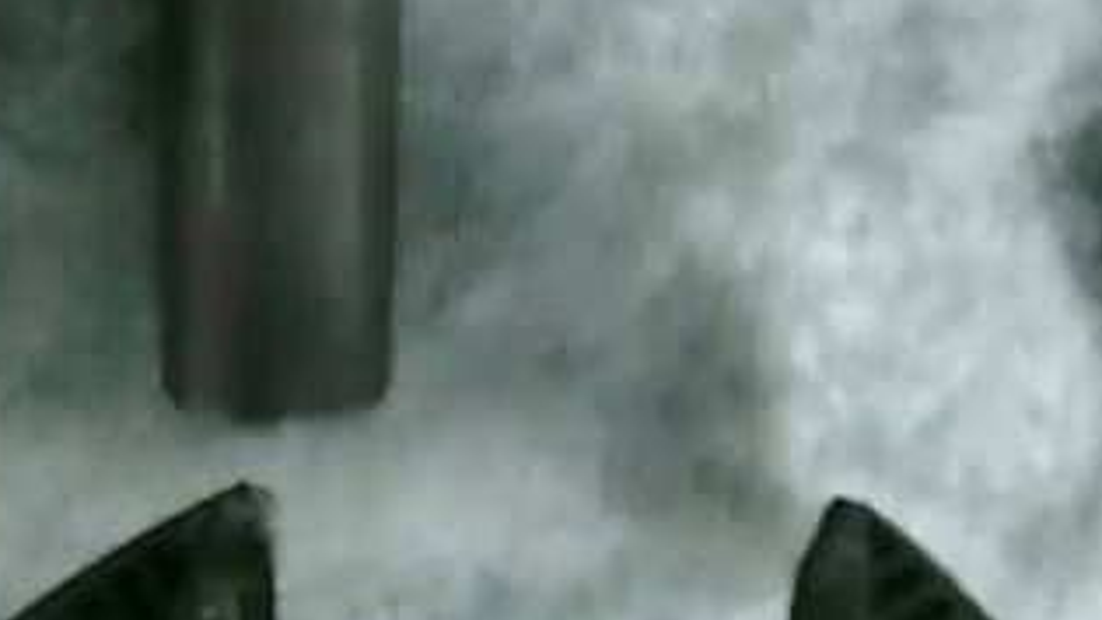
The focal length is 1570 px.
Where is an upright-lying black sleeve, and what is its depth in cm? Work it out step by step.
Pixel: (281, 176)
Edges: (159, 175), (397, 175)
Span in the image = 397 - 159 = 238 px
Real span: about 1.8 cm
Distance = focal length * real span / span in the image = 1570 * 1.8 / 238 = 11.9 cm
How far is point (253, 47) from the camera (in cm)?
11.3
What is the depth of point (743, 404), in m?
0.128
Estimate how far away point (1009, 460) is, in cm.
12.9
